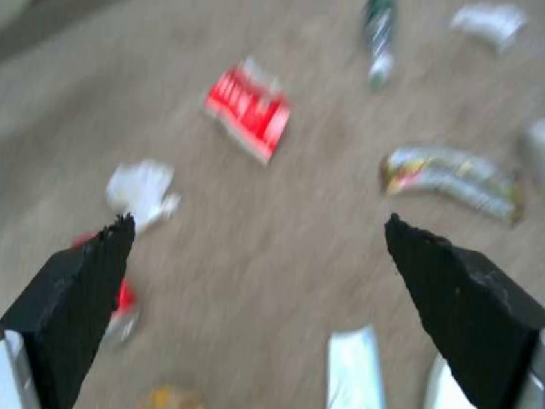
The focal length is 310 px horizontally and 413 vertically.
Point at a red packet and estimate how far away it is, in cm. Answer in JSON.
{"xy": [247, 109], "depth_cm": 51.0}
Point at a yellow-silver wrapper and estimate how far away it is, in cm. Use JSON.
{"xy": [451, 182], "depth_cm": 45.1}
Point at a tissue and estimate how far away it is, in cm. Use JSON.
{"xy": [139, 190], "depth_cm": 46.9}
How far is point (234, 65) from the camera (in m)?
0.577
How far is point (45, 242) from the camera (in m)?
0.460
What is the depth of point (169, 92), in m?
0.560
